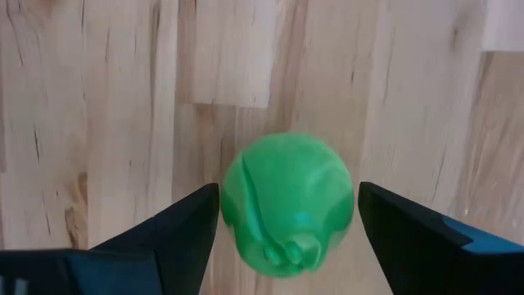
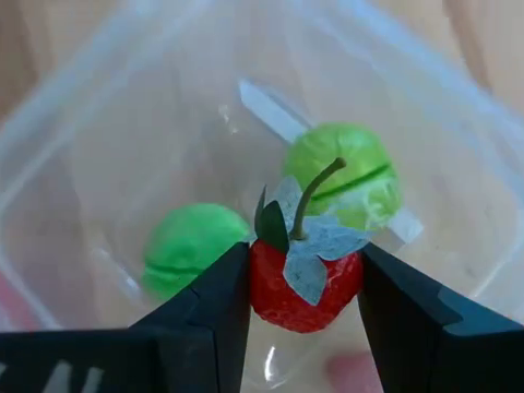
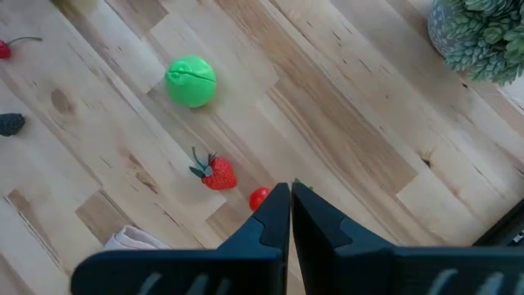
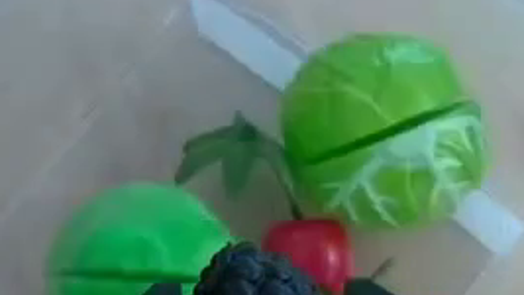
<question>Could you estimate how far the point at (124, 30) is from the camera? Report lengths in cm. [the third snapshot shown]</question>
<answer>Roughly 28.8 centimetres</answer>
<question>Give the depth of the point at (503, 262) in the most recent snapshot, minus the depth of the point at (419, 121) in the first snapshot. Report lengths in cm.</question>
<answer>7.1 centimetres</answer>
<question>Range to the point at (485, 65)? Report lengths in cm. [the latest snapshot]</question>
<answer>Roughly 20.5 centimetres</answer>
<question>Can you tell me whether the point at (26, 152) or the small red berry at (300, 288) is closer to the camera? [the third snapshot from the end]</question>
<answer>The small red berry at (300, 288)</answer>
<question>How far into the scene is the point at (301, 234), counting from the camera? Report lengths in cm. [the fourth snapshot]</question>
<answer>Roughly 17.1 centimetres</answer>
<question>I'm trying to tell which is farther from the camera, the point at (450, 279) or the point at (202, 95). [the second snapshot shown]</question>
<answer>The point at (202, 95)</answer>
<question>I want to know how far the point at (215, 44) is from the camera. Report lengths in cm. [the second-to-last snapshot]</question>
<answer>Roughly 28.4 centimetres</answer>
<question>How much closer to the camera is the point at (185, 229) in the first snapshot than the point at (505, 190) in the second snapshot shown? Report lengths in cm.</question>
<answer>10.4 centimetres</answer>
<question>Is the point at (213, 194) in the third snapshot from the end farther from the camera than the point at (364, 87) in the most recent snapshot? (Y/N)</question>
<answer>Y</answer>
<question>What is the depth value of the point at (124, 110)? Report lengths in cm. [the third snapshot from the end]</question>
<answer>Roughly 20.2 centimetres</answer>
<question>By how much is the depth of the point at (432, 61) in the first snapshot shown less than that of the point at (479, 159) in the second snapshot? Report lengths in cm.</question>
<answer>6.7 centimetres</answer>
